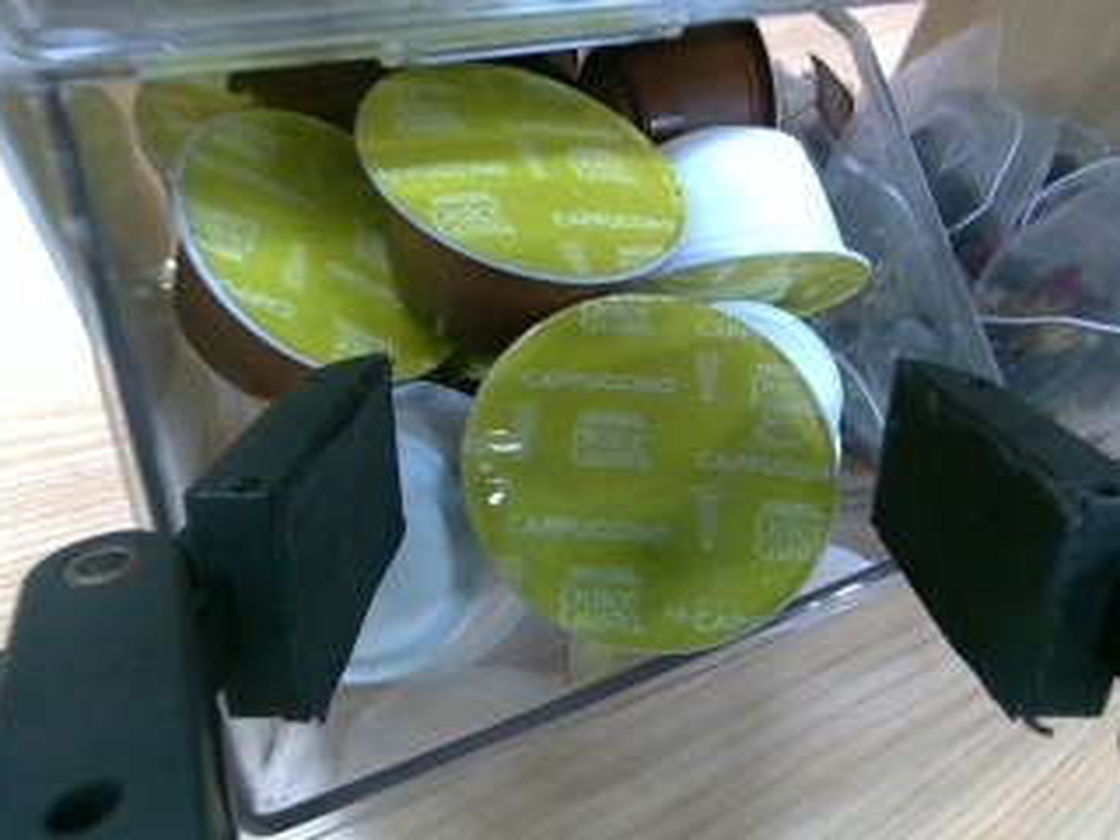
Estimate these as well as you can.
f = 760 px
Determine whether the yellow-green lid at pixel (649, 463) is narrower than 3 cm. nope
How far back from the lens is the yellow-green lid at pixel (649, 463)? Close to 10.5 cm.
